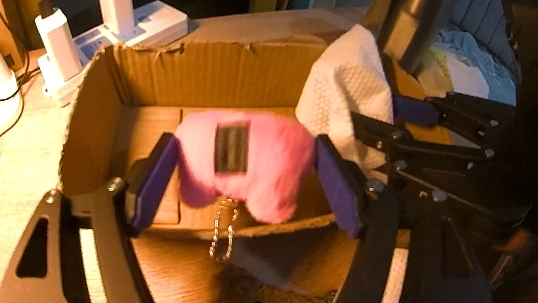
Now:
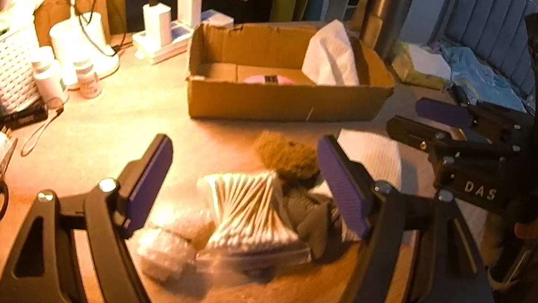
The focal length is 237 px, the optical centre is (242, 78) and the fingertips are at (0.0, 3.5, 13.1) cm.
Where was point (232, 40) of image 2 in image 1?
[168, 70]
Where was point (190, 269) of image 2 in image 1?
out of view
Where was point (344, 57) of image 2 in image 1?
[377, 102]
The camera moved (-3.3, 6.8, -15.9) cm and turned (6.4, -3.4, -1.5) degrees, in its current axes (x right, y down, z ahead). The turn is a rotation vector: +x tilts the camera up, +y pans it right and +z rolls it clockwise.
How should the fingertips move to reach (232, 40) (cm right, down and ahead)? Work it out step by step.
Same point in image 1: (168, 70)
Lens distortion: small
Without the rotation = (168, 70) rotated by (-6.4, 3.4, 1.5) degrees = (183, 95)
Disparity in y = 95 - 40 = 55 px
Pixels from centre = 95 - 78 = 17 px
Depth = (focal length * move down - pixels from centre * move ahead) / disparity = (237 * 6.8 - 17 * (-15.9)) / 55 = (1611.6 - (-270.3)) / 55 = 1881.9 / 55 = 34.2 cm
Right of the camera = (x - centre x) * depth / focal length = (232 - 242) * 34.2 / 237 = -1.4 cm
Down from the camera = (y - centre y) * depth / focal length = (40 - 78) * 34.2 / 237 = -5.5 cm
From the fingertips = (right, down, depth) - fingertips = (-1.4, -5.5, 34.2) - (0.0, 3.5, 13.1) = (-1.4, -9.0, 21.1) cm
Is that point where the fingertips would close? no
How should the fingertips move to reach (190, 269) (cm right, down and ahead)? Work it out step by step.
Same point in image 1: out of view, so can't triangulate
Depth by eye: about 12.7 cm
Right of the camera: about -3.7 cm
Down from the camera: about 13.8 cm
From the fingertips = (right, down, depth) - fingertips = (-3.7, 13.8, 12.7) - (0.0, 3.5, 13.1) = (-3.7, 10.3, -0.4) cm
Is that point where the fingertips would close? no
